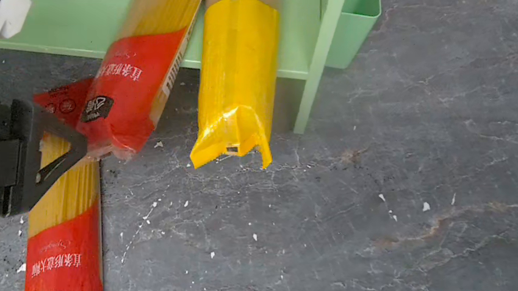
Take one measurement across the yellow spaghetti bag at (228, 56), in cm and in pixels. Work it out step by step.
Real size ≈ 6.8 cm
Edges: (202, 55), (277, 60)
Size in the image = sqrt((277 - 202)^2 + (60 - 55)^2) = 75 px
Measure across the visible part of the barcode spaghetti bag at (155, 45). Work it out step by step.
Real size ≈ 6.3 cm
Edges: (118, 32), (182, 55)
Size in the image = sqrt((182 - 118)^2 + (55 - 32)^2) = 68 px
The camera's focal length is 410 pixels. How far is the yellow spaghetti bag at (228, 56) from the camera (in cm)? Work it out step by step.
Distance from the camera = focal length * real size / size in the image = 410 * 6.8 / 75 = 37.2 cm
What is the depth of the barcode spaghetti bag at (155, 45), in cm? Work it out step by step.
Distance from the camera = focal length * real size / size in the image = 410 * 6.3 / 68 = 38.0 cm
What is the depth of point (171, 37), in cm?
38.9
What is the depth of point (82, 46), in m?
0.43
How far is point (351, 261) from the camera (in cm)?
43.6
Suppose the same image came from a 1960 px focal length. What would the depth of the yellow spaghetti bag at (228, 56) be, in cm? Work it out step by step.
Distance from the camera = focal length * real size / size in the image = 1960 * 6.8 / 75 = 177.7 cm
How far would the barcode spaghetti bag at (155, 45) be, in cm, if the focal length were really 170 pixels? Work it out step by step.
Distance from the camera = focal length * real size / size in the image = 170 * 6.3 / 68 = 15.8 cm
